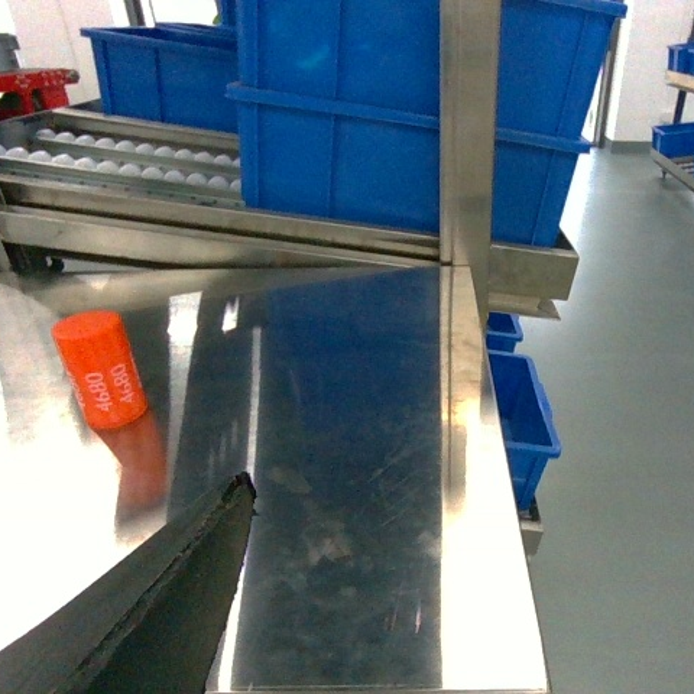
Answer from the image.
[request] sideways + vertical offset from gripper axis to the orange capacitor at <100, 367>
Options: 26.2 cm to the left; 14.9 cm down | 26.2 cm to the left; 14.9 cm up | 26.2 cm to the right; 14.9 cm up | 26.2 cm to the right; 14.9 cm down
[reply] 26.2 cm to the left; 14.9 cm down
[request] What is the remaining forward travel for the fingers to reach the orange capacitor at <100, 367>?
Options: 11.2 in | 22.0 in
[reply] 11.2 in
